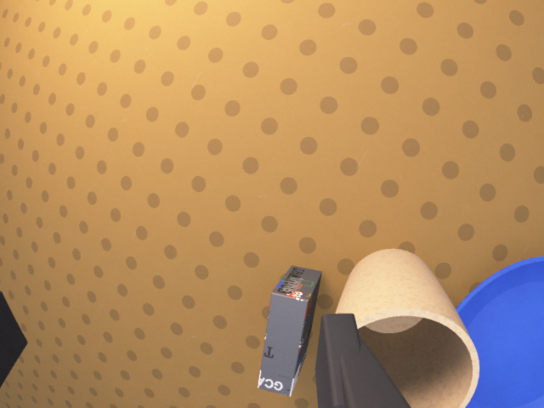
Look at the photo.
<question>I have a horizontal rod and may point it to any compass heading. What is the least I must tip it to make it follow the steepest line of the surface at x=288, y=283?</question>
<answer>90 deg</answer>
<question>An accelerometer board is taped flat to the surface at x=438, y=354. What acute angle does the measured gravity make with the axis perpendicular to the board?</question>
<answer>88 deg</answer>
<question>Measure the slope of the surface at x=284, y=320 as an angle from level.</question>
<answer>0 deg</answer>
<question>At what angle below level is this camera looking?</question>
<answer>73 deg</answer>
